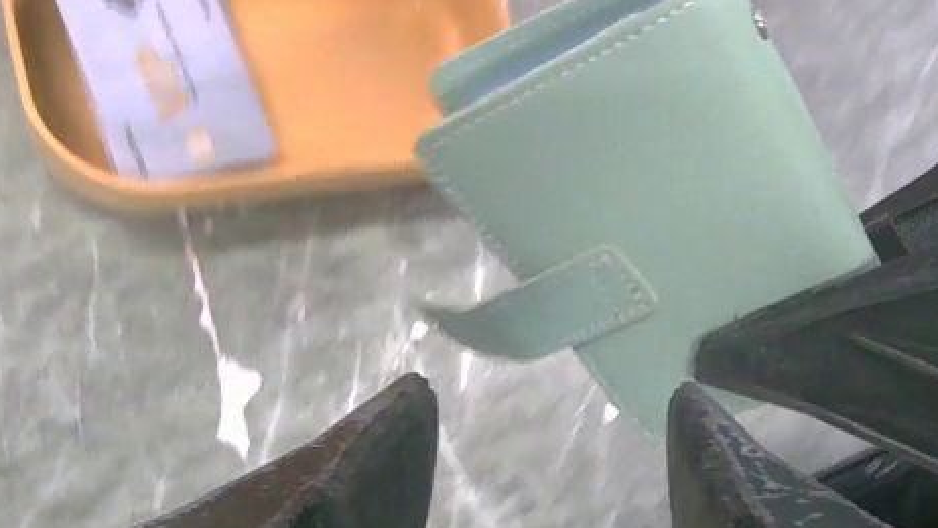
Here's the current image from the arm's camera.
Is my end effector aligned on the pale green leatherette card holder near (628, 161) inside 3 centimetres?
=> yes
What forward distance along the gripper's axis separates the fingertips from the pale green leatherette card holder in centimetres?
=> 5 centimetres
